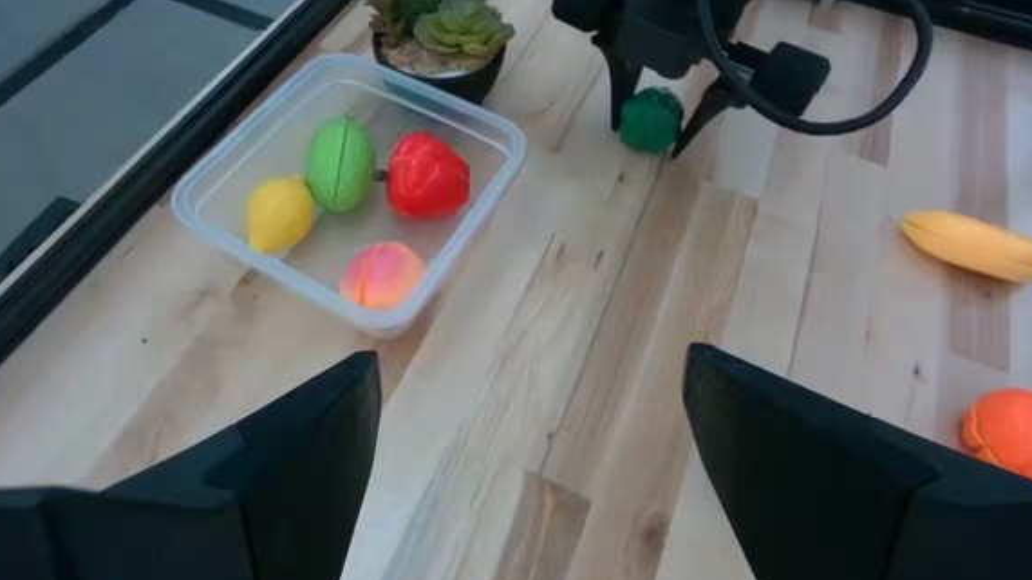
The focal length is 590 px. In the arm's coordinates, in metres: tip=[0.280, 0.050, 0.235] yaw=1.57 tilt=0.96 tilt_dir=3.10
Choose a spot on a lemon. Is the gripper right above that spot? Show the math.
Lemon: pixel (279, 212)
Going straight down, the gripper lands at: (465, 568)
Offset right in the image ≈ -0.126 m
Offset up in the image ≈ 0.201 m
Image right, in the arm's axes = (cos(yaw), sin(yaw)) = (cos(1.57), sin(1.57)) = (0.001, 1.000)
Image up, in the arm's axes = (-sin(yaw), cos(yaw)) = (-1.000, 0.001)
Move = offset right · image right + offset up · image up = -0.126 · (0.001, 1.000) + 0.201 · (-1.000, 0.001) = (-0.201, -0.126) m
Goal = tip + move = (0.280, 0.050) + (-0.201, -0.126) = (0.079, -0.076) m
Distance to move = √((-0.201)² + (-0.126)²) = 0.237 m
Lined up (within 0.02 m)? 0.237 ≥ 0.02, so no
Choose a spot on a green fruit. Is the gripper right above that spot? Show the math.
Green fruit: pixel (344, 158)
Going straight down, the gripper lands at: (465, 568)
Offset right in the image ≈ -0.088 m
Offset up in the image ≈ 0.242 m
Image right, in the arm's axes = (cos(yaw), sin(yaw)) = (cos(1.57), sin(1.57)) = (0.001, 1.000)
Image up, in the arm's axes = (-sin(yaw), cos(yaw)) = (-1.000, 0.001)
Move = offset right · image right + offset up · image up = -0.088 · (0.001, 1.000) + 0.242 · (-1.000, 0.001) = (-0.242, -0.088) m
Goal = tip + move = (0.280, 0.050) + (-0.242, -0.088) = (0.038, -0.038) m
Distance to move = √((-0.242)² + (-0.088)²) = 0.258 m
Lined up (within 0.02 m)? 0.258 ≥ 0.02, so no
